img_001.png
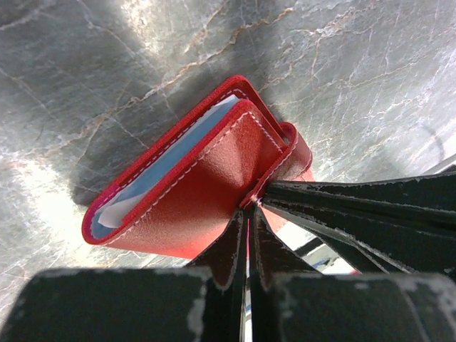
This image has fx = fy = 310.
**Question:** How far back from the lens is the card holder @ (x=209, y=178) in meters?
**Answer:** about 0.112 m

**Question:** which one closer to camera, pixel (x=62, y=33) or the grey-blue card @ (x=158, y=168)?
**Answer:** pixel (x=62, y=33)

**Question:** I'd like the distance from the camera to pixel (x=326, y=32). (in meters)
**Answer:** about 0.113 m

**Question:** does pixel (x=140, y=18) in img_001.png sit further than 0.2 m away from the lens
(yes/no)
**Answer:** no

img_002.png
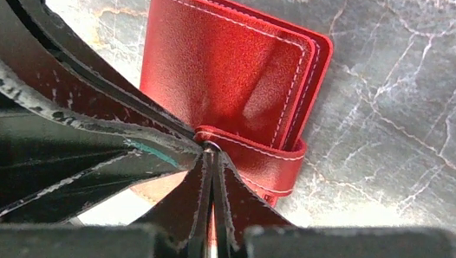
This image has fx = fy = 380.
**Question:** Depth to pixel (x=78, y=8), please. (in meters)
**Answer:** about 0.200 m

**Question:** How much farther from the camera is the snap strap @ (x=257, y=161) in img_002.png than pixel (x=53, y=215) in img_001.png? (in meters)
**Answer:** 0.036 m

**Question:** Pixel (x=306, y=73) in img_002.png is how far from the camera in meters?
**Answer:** about 0.133 m

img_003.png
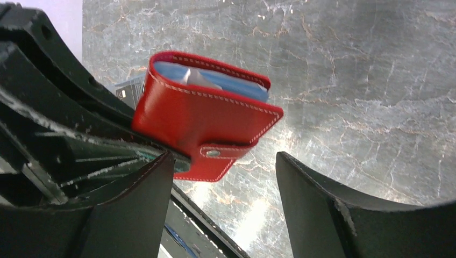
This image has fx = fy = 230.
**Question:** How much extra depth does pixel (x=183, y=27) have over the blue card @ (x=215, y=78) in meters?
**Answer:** about 0.201 m

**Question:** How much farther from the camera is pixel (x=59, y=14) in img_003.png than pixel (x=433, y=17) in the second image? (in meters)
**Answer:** 0.411 m

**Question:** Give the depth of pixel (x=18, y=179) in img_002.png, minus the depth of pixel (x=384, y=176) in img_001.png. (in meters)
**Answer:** -0.180 m

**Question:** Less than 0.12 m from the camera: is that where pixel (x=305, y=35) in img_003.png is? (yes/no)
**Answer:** no

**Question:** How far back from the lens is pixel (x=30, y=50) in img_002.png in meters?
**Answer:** about 0.076 m

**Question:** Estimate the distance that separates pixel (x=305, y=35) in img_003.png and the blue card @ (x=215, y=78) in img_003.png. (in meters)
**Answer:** about 0.145 m

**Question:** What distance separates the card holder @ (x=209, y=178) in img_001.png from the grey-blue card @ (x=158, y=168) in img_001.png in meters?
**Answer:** about 0.018 m

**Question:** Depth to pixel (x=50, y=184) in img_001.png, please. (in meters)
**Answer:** about 0.100 m

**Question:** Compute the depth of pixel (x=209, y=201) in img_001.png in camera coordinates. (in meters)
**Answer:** about 0.121 m

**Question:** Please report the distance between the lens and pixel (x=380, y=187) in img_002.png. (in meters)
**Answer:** about 0.142 m

